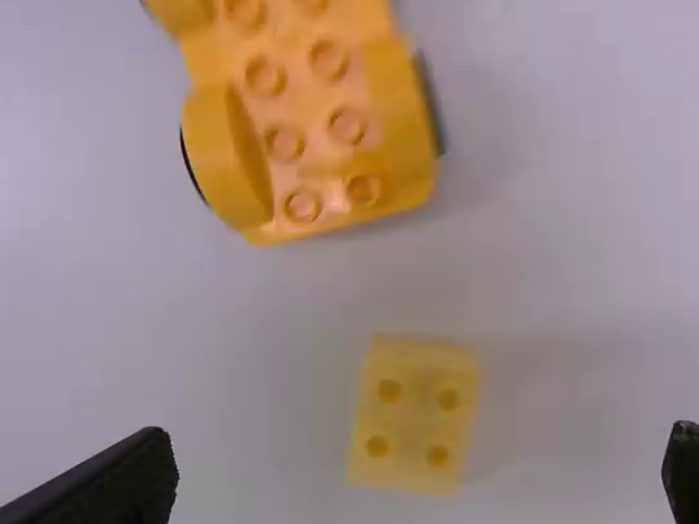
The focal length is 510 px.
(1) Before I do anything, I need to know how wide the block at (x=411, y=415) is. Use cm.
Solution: ~3.3 cm.
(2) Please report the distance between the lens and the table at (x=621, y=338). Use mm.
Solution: ~160 mm.
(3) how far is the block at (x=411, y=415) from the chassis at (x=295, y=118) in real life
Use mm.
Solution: ~85 mm.
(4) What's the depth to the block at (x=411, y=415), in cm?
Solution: ~14.4 cm.
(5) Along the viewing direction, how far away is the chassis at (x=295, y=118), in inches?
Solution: ~4.9 in.
